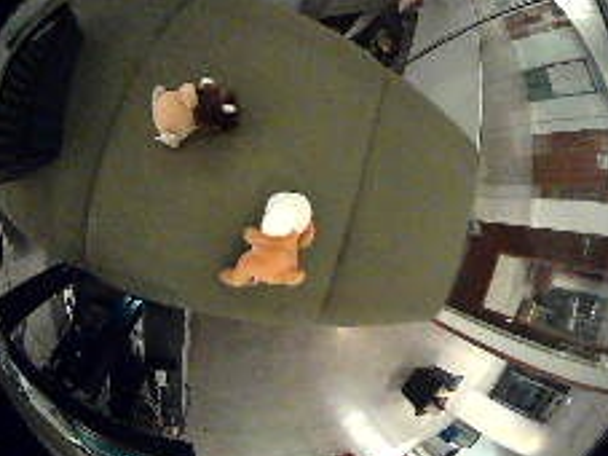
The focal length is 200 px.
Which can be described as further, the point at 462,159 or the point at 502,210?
the point at 502,210

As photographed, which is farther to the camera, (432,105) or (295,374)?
(295,374)

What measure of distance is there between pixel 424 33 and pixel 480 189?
12.696 feet

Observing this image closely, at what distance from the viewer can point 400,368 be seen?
1347 millimetres

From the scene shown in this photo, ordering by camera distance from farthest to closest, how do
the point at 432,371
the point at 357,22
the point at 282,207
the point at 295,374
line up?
the point at 357,22
the point at 432,371
the point at 295,374
the point at 282,207

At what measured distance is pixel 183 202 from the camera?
1.132ft

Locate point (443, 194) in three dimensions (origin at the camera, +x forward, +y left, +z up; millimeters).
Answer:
(566, -459, 102)

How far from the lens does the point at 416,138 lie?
49.5 centimetres

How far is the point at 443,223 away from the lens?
0.586 meters

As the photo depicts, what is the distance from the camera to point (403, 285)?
1.847 ft

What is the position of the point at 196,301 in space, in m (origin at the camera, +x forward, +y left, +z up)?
(0.383, 0.222, -0.155)

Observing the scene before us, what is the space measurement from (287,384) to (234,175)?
1.224 metres

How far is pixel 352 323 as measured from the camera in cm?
52.2

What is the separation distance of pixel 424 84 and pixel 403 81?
10.081 ft

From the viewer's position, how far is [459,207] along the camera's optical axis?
2.001 ft

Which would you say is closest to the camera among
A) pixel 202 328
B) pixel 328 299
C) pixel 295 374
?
pixel 328 299

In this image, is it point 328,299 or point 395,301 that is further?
point 395,301

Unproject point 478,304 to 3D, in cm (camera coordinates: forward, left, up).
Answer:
(119.7, -135.1, -65.0)

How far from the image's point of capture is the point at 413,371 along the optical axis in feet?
4.697

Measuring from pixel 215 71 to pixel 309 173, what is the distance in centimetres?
29.3

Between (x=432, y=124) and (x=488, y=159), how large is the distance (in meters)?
1.588

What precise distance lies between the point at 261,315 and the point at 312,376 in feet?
3.165

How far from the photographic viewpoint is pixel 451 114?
1.800m
